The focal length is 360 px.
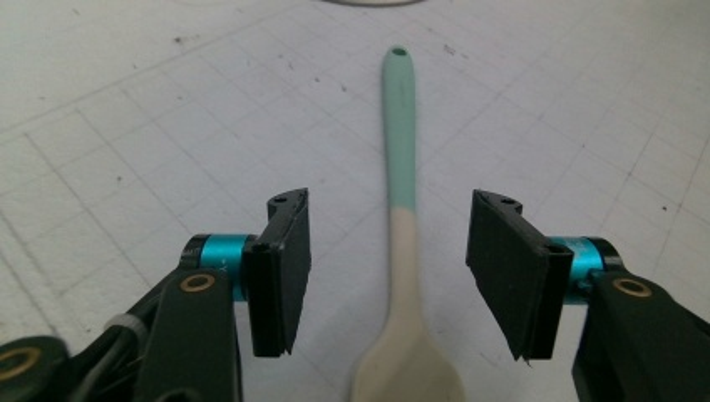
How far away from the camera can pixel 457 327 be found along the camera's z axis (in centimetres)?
12.0

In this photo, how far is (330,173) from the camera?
0.491 feet

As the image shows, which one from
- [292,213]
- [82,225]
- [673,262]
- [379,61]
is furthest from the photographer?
[379,61]

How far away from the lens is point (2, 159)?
13.6cm

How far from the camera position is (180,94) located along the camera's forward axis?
6.48 inches

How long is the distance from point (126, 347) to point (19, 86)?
163mm

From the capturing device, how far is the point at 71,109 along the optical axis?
6.02 inches

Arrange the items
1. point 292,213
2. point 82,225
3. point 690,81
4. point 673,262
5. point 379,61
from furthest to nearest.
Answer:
point 690,81, point 379,61, point 673,262, point 82,225, point 292,213

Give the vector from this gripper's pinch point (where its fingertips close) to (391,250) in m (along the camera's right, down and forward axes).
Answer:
(0.004, 0.011, 0.020)

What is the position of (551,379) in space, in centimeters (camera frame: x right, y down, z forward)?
(6.2, 5.7, 11.5)

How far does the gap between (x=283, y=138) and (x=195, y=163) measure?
1.47 inches

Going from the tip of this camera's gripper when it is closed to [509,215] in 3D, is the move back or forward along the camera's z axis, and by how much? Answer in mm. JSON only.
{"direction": "back", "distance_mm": 29}

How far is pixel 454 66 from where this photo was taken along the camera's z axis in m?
0.201

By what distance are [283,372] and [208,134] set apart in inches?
3.95

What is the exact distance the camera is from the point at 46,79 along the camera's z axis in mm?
161

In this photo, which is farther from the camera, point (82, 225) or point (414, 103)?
point (414, 103)

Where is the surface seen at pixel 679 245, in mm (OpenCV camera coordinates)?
(135, 19, 150)

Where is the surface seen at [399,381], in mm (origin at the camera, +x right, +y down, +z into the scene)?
(13, 54, 108)

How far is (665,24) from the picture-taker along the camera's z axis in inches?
10.23

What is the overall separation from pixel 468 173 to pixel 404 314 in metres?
0.071

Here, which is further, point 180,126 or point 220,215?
point 180,126

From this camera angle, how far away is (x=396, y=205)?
0.142 m

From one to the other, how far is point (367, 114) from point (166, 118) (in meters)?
0.089

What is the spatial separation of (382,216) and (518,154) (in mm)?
76

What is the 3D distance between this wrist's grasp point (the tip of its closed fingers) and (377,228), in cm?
2.5

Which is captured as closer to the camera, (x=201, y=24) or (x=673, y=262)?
(x=673, y=262)

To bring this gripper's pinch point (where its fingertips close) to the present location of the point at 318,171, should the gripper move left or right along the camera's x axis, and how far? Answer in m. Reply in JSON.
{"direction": "left", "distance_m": 0.024}
